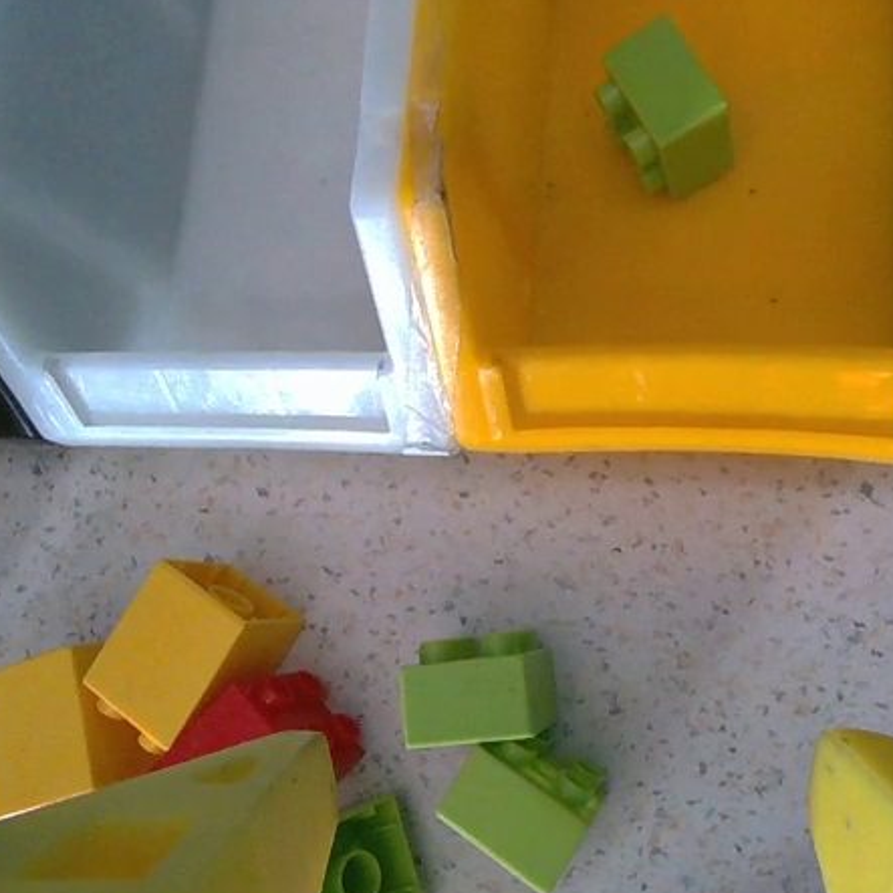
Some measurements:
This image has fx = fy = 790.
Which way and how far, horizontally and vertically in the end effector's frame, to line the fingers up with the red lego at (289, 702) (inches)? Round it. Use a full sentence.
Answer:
The alignment correction needed for the red lego at (289, 702) in the gripper's frame is 3 inches to the left and 3 inches down.
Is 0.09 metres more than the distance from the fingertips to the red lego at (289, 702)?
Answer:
no
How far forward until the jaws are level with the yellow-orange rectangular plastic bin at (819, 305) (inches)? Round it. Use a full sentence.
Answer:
For the fingertips to be even with the yellow-orange rectangular plastic bin at (819, 305), the arm must advance 6 inches.
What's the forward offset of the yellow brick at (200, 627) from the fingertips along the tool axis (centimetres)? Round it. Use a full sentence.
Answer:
Ignoring sideways offset, the yellow brick at (200, 627) is ahead of the fingertips along the gripper's axis by 9 centimetres.
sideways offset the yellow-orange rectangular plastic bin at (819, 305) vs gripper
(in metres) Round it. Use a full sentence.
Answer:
To line the gripper up with the yellow-orange rectangular plastic bin at (819, 305), it needs to move 0.07 metres to the right.
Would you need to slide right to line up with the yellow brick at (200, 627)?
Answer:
no
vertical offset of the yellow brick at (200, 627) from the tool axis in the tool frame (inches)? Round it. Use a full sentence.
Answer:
The gripper's vertical error to the yellow brick at (200, 627), expressed in its own frame, is 2 inches down.
